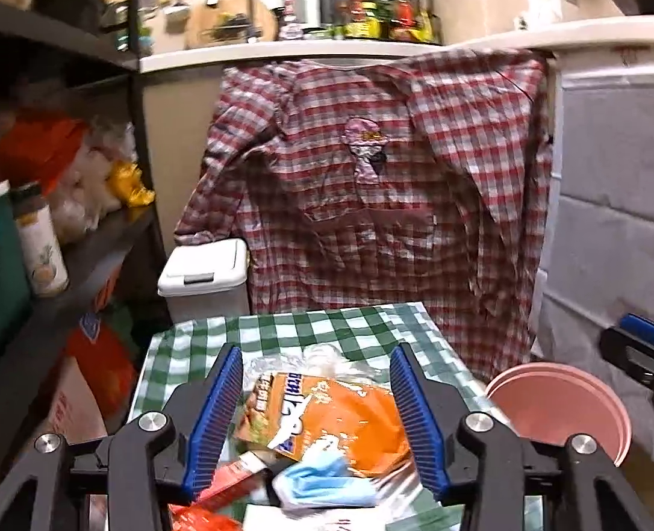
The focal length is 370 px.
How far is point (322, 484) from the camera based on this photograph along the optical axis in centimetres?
28.3

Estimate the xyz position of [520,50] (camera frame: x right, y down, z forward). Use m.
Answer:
(0.383, -0.417, 0.564)

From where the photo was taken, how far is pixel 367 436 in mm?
361

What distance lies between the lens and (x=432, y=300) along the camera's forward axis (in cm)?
90.5

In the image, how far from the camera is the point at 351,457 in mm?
340

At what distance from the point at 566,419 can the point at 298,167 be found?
77.9 cm

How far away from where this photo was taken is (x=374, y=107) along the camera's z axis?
76.9 centimetres

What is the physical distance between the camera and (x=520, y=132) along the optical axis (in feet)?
1.946

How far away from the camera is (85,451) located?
66mm

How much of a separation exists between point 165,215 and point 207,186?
157 mm

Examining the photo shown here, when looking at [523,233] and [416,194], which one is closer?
[523,233]

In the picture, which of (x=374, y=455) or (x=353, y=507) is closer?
(x=353, y=507)

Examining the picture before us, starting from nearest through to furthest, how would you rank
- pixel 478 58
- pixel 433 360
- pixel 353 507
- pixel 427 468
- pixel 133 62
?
pixel 427 468
pixel 353 507
pixel 433 360
pixel 478 58
pixel 133 62

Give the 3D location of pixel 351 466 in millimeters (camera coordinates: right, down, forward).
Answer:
(26, 202, 332)

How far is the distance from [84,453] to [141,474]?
0.022 metres

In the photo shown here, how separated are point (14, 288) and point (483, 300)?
843 millimetres

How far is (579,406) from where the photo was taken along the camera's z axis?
1.593ft

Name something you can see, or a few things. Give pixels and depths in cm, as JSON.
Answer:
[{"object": "green checked table", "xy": [366, 323], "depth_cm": 62.3}, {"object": "white lidded bin", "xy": [203, 281], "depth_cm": 72.9}, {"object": "pink bin", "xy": [559, 413], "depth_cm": 51.8}, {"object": "blue face mask", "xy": [324, 486], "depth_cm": 28.4}, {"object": "plaid shirt", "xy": [378, 203], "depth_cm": 84.0}, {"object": "orange snack bag", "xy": [354, 413], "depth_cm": 38.0}]
